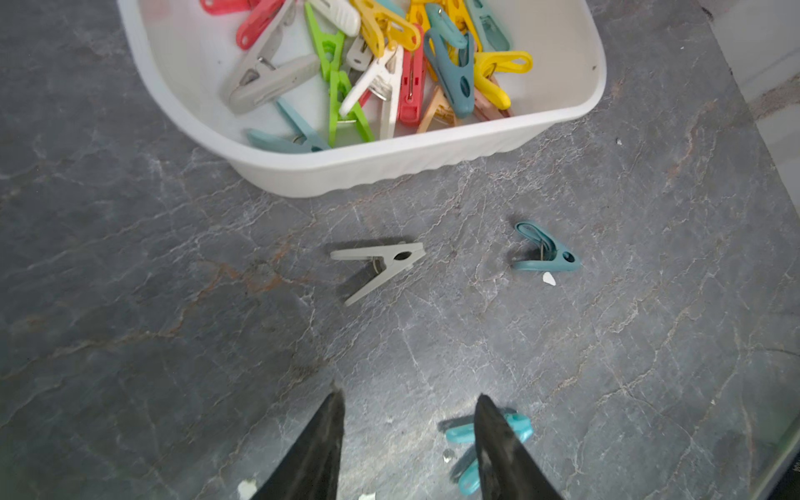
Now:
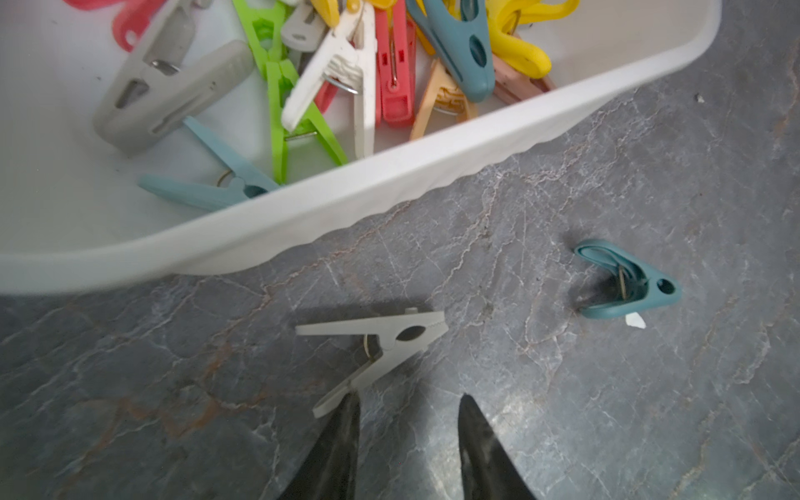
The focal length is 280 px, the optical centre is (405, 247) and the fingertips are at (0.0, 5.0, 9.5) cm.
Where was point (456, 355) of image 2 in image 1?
[429, 278]
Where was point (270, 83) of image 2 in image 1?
[332, 85]
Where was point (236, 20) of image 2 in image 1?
[309, 37]
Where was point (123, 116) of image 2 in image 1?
[242, 90]
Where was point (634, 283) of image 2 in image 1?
[549, 253]
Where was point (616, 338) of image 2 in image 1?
[534, 287]
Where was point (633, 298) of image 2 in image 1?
[546, 260]
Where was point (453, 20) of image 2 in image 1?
[452, 64]
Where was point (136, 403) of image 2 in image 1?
[231, 268]
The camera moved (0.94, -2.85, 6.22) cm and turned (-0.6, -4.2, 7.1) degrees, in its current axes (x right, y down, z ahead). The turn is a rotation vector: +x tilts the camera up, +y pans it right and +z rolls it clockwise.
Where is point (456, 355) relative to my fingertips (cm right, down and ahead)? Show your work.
Same point in image 1: (429, 278)
Lens distortion: small
With the camera's turn undone = (429, 278) rotated by (0.6, 4.2, -7.1) degrees = (453, 271)
Parallax in y = 271 - 355 = -84 px
Pixels from centre = 271 - 247 = 24 px
Depth = (focal length * move down - pixels from centre * move ahead) / parallax = (280 * (-2.85) - 24 * 6.22) / (-84) = (-798 - 149.28) / (-84) = -947.28 / (-84) = 11.3 cm
Right of the camera ~ 2.0 cm
Down from the camera ~ 4.1 cm
Offset = (right, down, depth) - fingertips = (2.0, 4.1, 11.3) - (0.0, 5.0, 9.5) = (2.0, -0.9, 1.8) cm
Between the fingers? no
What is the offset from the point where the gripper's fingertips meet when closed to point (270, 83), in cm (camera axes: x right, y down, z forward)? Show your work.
Same point in image 1: (332, 85)
Lens distortion: small
With the camera's turn undone = (332, 85) rotated by (0.6, 4.2, -7.1) degrees = (334, 93)
Parallax in x = 334 - 270 = 64 px
Pixels from centre = 334 - 405 = -71 px
Depth = (focal length * move right - pixels from centre * move ahead) / parallax = (280 * 0.94 - (-71) * 6.22) / 64 = (263.2 - (-441.62)) / 64 = 704.82 / 64 = 11.0 cm
Right of the camera ~ -5.4 cm
Down from the camera ~ -6.0 cm
Offset = (right, down, depth) - fingertips = (-5.4, -6.0, 11.0) - (0.0, 5.0, 9.5) = (-5.4, -11.0, 1.5) cm
Between the fingers? no
